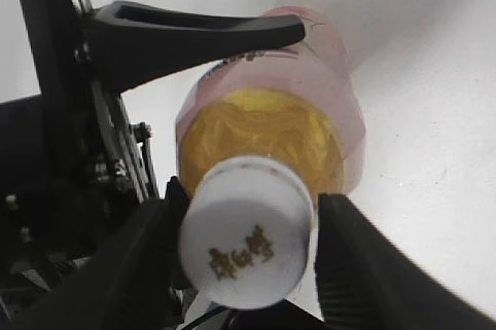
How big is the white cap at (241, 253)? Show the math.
Real size ≈ 3.6 cm
Edge pixels: (234, 307), (256, 156)
Size in the image = √((256 − 234)² + (307 − 156)²) = 153 px
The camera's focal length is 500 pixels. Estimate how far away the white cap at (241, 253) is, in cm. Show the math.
Depth = focal length × real size / size in the image = 500 × 3.6 / 153 = 11.8 cm
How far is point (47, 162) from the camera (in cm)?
16.4
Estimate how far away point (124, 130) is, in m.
0.19
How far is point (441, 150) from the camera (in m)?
0.30
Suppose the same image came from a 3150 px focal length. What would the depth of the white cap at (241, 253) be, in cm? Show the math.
Depth = focal length × real size / size in the image = 3150 × 3.6 / 153 = 74.1 cm
